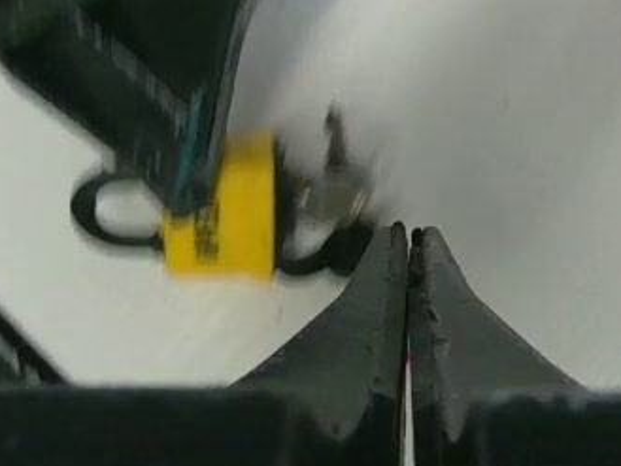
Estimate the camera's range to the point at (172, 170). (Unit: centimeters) 24.1 cm
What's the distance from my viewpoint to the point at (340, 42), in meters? 0.297 m
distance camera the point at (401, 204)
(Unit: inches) 11.3 in
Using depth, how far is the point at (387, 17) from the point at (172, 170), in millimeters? 106 mm
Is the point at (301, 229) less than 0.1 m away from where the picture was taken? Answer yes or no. No
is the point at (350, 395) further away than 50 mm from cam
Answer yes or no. Yes
